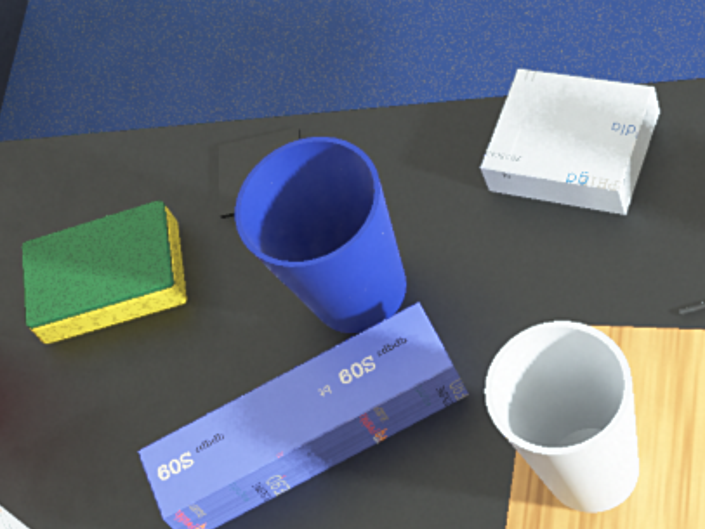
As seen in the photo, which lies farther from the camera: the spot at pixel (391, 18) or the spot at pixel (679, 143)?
The spot at pixel (391, 18).
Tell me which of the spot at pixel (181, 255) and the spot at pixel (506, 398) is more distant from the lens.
The spot at pixel (181, 255).
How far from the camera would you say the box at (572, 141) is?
36.2 inches.
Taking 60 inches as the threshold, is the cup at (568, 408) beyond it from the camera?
No.
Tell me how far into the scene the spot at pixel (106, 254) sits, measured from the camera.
38.4 inches.
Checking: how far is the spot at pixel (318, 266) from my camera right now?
32.9 inches.
